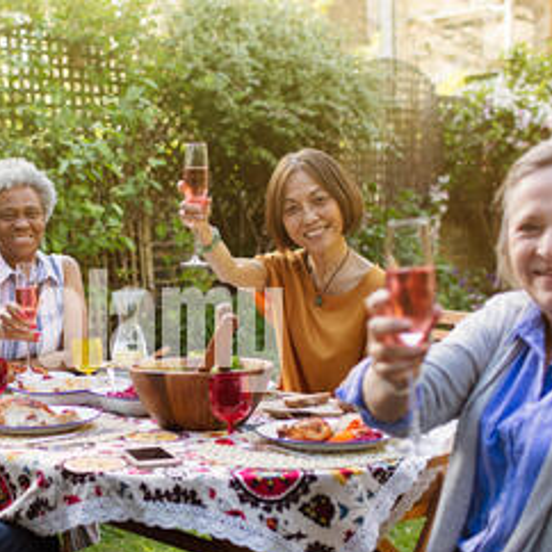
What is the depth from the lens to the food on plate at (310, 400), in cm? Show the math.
Edge pixels: (283, 400), (330, 398)
Physical size parallel to the image plane ≈ 13.4 cm
Size in the image = √((330 - 283)² + (400 - 398)²) = 47 px
Focal length ≈ 860 px
Depth = focal length × physical size / size in the image = 860 × 13.4 / 47 = 245.2 cm
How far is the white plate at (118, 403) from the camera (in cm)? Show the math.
Edge pixels: (94, 405), (144, 405)
Physical size parallel to the image plane ≈ 14.3 cm
Size in the image = 144 - 94 = 50 px
Depth = focal length × physical size / size in the image = 860 × 14.3 / 50 = 246.0 cm
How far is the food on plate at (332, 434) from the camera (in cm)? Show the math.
Edge pixels: (278, 434), (381, 433)
Physical size parallel to the image plane ≈ 23.9 cm
Size in the image = √((381 - 278)² + (434 - 433)²) = 103 px
Depth = focal length × physical size / size in the image = 860 × 23.9 / 103 = 199.6 cm
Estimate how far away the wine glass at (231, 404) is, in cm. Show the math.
Edge pixels: (229, 369), (229, 432)
Physical size parallel to the image plane ≈ 15.1 cm
Size in the image = 432 - 369 = 63 px
Depth = focal length × physical size / size in the image = 860 × 15.1 / 63 = 206.1 cm
